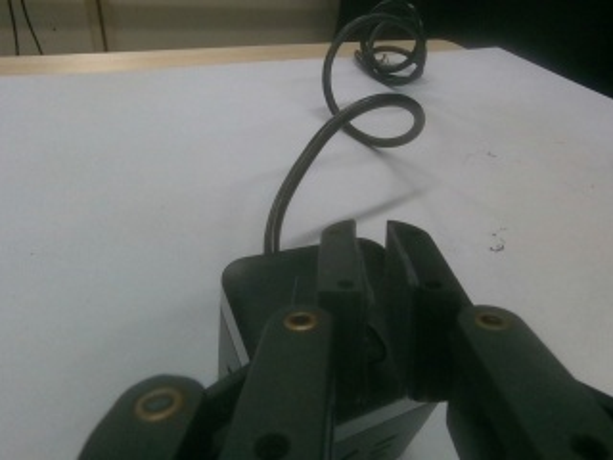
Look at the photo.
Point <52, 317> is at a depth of 17.8 centimetres.
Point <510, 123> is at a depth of 41.0 centimetres.
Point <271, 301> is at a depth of 11.9 centimetres.
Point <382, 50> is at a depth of 49.2 centimetres.
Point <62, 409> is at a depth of 15.1 centimetres.
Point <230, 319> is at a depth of 12.0 centimetres.
